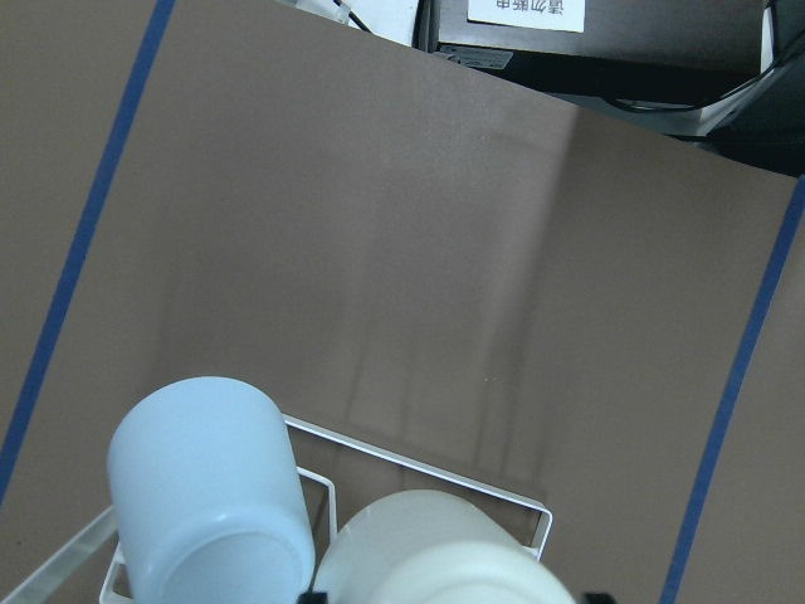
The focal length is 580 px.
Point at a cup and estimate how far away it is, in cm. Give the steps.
Location: (208, 500)
Opposite edges: (116, 514), (298, 480)
Size in the image = sqrt((298 - 116)^2 + (514 - 480)^2) = 185 px
True size ≈ 6.4 cm
Distance = focal length * true size / size in the image = 580 * 6.4 / 185 = 20.1 cm
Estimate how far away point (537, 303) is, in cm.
35.4
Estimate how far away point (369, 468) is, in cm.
34.4
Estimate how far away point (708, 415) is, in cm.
36.2
